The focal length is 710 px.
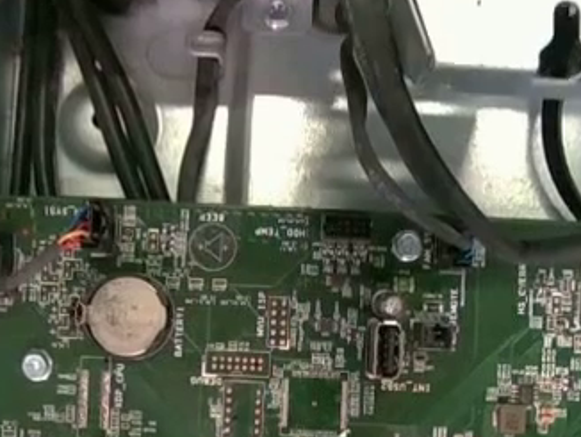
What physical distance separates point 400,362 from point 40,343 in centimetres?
9.2

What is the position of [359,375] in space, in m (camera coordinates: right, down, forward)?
(0.018, 0.041, 0.180)

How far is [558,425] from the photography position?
0.589 ft

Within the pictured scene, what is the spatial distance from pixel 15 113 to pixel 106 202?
43mm

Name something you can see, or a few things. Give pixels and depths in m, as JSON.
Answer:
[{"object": "green board", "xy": [302, 398], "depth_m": 0.179}]

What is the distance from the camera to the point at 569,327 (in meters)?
0.183

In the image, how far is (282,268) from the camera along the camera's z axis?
18.4cm

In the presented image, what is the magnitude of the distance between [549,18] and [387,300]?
8.2 cm

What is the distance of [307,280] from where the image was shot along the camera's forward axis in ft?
0.602

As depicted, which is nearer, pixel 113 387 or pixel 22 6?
pixel 113 387

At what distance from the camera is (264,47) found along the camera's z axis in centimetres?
20.7

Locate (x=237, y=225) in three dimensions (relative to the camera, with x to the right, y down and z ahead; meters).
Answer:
(-0.014, 0.002, 0.185)

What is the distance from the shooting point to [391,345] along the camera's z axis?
17.1cm

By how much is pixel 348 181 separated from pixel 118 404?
0.286 feet

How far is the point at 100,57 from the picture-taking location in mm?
197

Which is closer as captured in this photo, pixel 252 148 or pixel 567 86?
pixel 567 86

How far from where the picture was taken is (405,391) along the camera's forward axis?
180 millimetres

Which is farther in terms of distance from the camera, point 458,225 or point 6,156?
point 6,156
